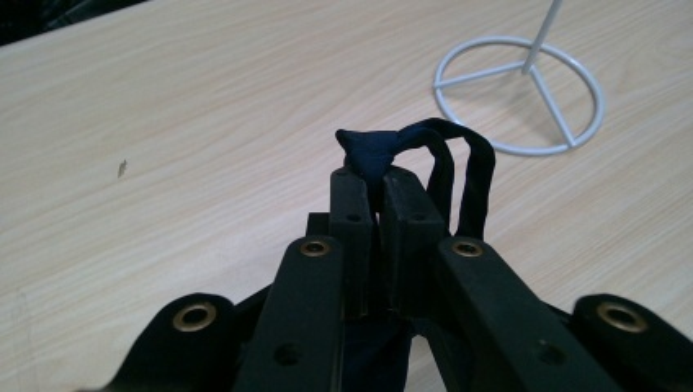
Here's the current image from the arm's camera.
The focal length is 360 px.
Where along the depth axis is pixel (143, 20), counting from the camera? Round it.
37 centimeters.
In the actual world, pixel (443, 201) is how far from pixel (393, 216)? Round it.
5 centimeters.
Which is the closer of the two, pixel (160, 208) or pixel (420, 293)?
Pixel (420, 293).
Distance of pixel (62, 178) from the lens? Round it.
27 centimeters.
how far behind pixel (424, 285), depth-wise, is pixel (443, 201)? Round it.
4 centimeters.
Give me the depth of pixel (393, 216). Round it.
9 centimeters.
